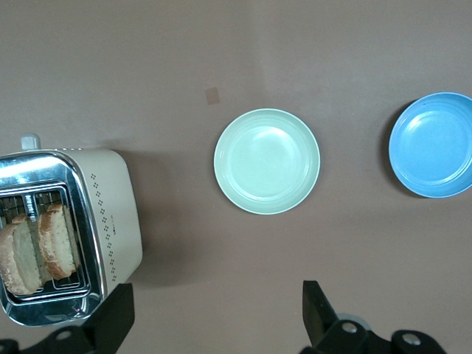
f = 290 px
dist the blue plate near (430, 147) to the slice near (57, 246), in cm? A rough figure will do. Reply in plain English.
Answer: Close to 65 centimeters.
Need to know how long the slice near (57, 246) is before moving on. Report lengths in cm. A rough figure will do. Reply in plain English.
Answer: It comes to about 10 centimeters.
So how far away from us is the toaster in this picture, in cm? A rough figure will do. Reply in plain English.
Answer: I'd estimate 40 centimeters.
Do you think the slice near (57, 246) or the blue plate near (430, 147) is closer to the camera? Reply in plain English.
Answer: Looks like the slice.
